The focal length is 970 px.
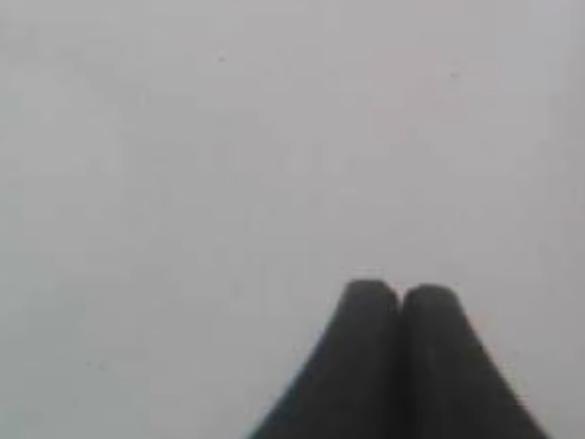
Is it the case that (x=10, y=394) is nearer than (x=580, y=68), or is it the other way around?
(x=10, y=394)

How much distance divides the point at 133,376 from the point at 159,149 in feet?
0.343

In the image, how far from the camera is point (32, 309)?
0.321 meters

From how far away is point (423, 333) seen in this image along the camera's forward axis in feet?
0.338

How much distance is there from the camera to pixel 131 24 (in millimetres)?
438

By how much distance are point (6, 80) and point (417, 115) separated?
0.167m

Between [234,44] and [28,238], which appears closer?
[28,238]

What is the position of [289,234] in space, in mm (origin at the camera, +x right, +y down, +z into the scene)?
(-1, 5, 346)

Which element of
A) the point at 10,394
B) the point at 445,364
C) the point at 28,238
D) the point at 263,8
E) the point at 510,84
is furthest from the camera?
the point at 263,8

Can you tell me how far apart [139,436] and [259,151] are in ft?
0.418

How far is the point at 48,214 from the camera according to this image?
1.156 feet

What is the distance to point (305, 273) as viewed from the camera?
0.333 metres

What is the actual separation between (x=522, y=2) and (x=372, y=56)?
0.310 feet

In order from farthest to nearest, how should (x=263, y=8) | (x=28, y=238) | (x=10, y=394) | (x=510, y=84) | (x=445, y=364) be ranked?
(x=263, y=8), (x=510, y=84), (x=28, y=238), (x=10, y=394), (x=445, y=364)

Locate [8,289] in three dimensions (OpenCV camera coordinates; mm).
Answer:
(-89, 21, 328)

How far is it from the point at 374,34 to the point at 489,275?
0.496ft

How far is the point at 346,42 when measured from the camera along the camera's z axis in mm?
433

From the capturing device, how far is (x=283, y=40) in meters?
0.433

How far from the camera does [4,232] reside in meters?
0.346

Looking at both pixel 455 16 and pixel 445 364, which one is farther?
pixel 455 16

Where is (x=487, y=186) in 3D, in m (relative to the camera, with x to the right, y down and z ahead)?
(0.074, -0.012, 0.367)

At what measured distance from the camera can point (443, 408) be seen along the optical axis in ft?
0.283

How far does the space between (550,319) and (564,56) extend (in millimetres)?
160
